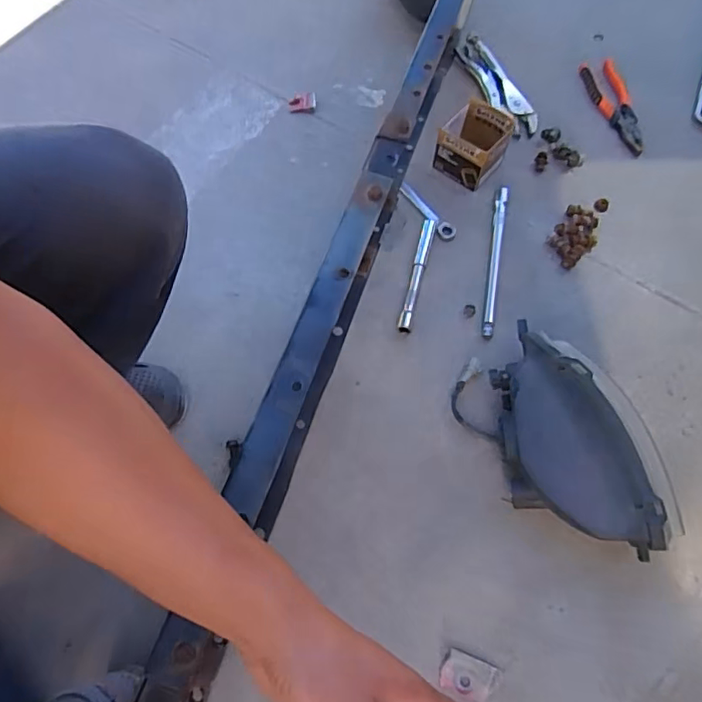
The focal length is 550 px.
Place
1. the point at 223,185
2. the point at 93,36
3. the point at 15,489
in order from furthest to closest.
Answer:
1. the point at 93,36
2. the point at 223,185
3. the point at 15,489

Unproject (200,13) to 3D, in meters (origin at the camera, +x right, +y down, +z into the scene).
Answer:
(-0.275, -0.614, 1.007)

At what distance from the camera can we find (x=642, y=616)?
62.8 cm

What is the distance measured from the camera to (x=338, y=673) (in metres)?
0.279

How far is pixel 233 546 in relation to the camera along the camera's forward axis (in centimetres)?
28.9

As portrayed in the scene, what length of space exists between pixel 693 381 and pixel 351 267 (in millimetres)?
494

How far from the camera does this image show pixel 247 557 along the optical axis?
290 millimetres

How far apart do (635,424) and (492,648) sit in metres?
0.293

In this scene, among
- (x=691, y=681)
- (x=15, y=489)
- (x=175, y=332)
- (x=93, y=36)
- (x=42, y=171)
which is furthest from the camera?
(x=93, y=36)

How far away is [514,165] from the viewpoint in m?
0.885

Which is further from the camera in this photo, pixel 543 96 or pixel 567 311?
pixel 543 96

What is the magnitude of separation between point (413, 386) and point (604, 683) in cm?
39.1

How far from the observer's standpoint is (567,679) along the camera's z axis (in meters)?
0.599

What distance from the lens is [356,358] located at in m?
0.743

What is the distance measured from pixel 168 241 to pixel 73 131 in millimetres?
86

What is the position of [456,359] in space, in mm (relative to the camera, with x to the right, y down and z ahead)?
(139, 12, 737)

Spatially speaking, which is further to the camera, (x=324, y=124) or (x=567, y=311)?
(x=324, y=124)

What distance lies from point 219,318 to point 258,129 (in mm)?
346

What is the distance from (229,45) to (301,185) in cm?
34.1

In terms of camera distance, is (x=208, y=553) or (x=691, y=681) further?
(x=691, y=681)

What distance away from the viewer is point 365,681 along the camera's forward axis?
279 mm

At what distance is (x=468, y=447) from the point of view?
2.282ft

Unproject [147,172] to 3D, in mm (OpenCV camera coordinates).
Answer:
(-132, -114, 352)
